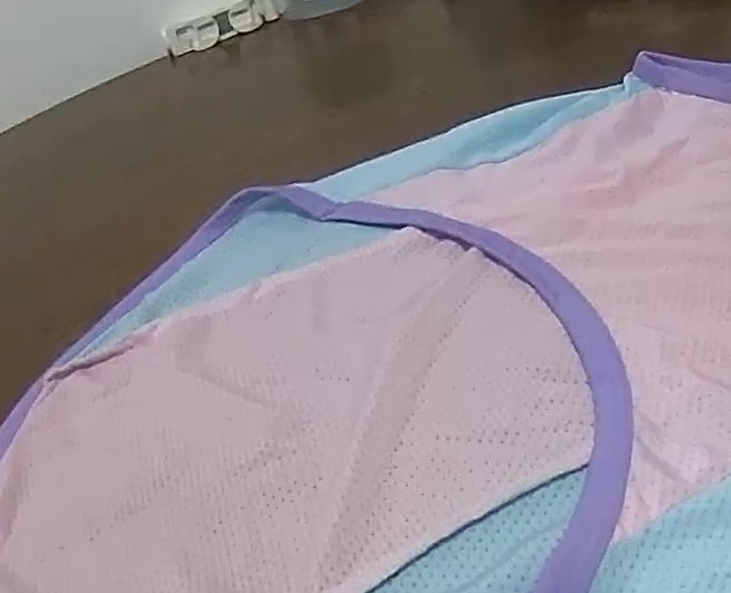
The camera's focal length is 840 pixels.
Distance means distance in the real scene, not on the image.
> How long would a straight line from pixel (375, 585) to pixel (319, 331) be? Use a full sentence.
The actual distance between pixel (375, 585) and pixel (319, 331) is close to 4.6 inches.
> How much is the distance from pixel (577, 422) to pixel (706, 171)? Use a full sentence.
Measured point to point, pixel (577, 422) and pixel (706, 171) are 6.0 inches apart.
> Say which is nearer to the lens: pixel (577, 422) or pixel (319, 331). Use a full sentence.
Measured from the camera, the closer of pixel (577, 422) and pixel (319, 331) is pixel (577, 422).
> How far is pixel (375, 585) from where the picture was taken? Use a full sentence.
By my estimate, pixel (375, 585) is 8.1 inches from the camera.
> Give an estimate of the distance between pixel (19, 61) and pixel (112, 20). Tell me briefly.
Straight-line distance, pixel (19, 61) to pixel (112, 20): 3.8 inches.
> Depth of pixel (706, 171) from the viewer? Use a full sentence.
In camera coordinates, pixel (706, 171) has a depth of 12.8 inches.
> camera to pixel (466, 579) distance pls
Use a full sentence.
Measured from the camera, pixel (466, 579) is 7.9 inches away.
